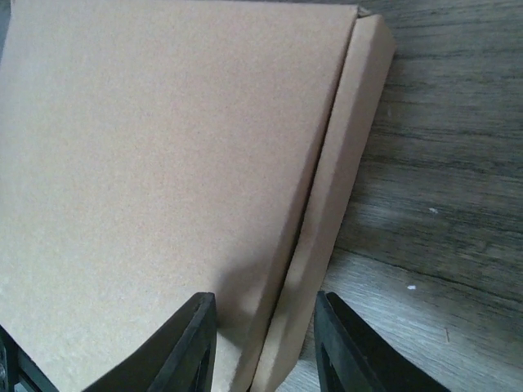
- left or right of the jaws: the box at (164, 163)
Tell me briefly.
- Left, that's it.
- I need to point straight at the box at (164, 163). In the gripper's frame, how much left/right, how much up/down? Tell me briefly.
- Shift 1.4 inches left and 1.4 inches up.
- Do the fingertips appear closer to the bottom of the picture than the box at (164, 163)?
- Yes.
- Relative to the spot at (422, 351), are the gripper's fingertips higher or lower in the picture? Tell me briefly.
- In the picture, the gripper's fingertips appear higher than the spot at (422, 351).
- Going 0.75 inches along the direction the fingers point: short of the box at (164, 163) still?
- yes
